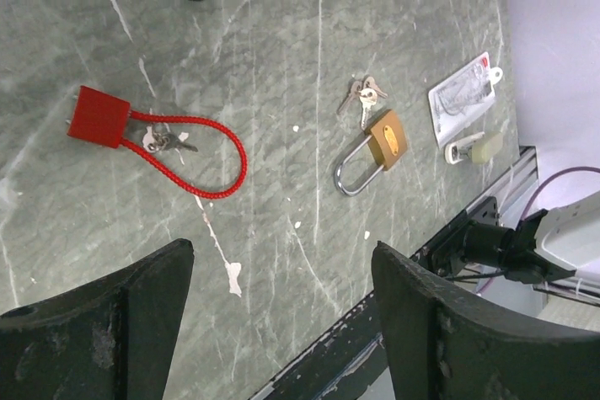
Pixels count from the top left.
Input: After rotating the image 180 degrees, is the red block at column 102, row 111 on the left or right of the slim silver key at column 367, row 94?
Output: right
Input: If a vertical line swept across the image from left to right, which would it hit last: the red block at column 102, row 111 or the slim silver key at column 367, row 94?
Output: the slim silver key
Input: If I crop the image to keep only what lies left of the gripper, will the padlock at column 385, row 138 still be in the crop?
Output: no
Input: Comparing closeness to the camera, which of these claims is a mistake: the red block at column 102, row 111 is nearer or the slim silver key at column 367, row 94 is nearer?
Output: the slim silver key is nearer
